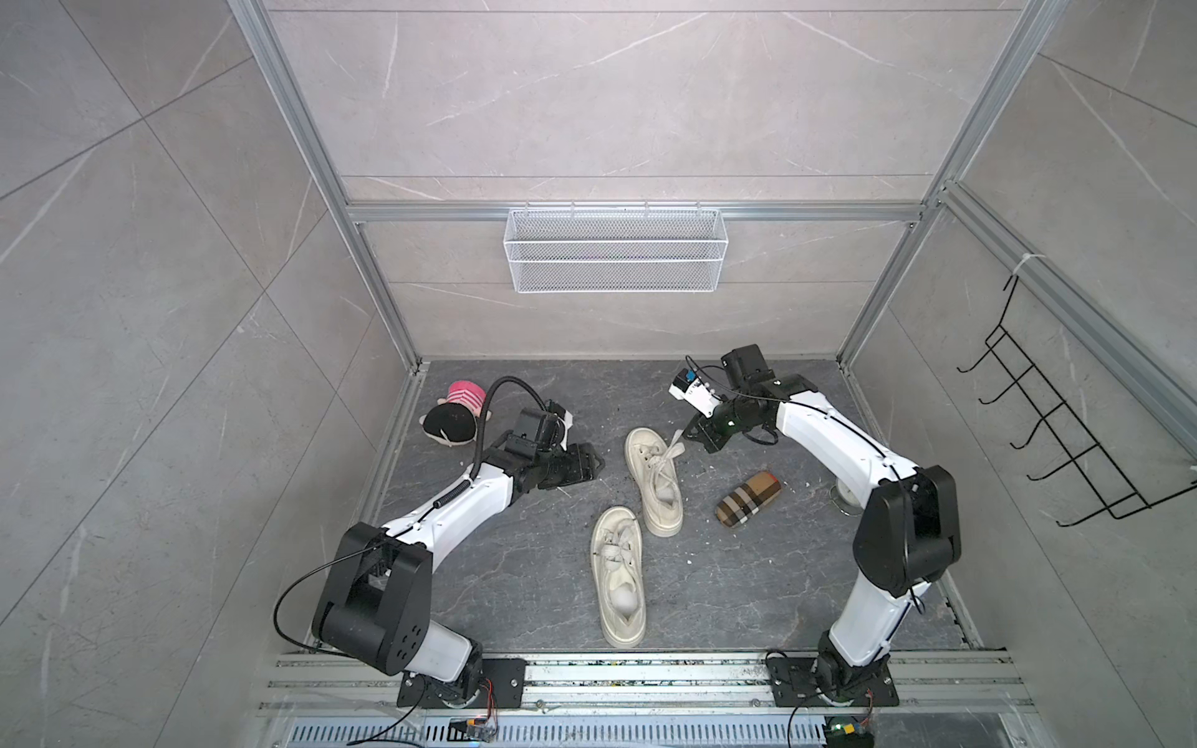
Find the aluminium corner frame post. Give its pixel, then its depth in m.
(1037, 17), 0.693 m
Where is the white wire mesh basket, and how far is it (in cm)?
(540, 258), 95.6 cm
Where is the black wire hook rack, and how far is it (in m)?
(1120, 498), 0.593 m
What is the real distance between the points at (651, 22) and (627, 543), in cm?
86.1
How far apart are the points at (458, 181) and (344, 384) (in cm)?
48.4
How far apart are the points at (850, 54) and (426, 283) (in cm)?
94.9
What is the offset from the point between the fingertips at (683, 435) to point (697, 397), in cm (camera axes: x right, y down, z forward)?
1.2, -7.5, -8.3
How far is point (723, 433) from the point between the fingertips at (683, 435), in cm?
11.3
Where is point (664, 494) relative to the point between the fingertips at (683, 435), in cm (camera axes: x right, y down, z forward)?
-3.3, 12.3, 2.9
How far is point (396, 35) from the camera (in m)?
0.722
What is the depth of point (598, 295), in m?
1.112
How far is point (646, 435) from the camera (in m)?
1.028
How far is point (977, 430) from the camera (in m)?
0.860
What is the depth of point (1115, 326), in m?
0.608
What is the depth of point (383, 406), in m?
1.146
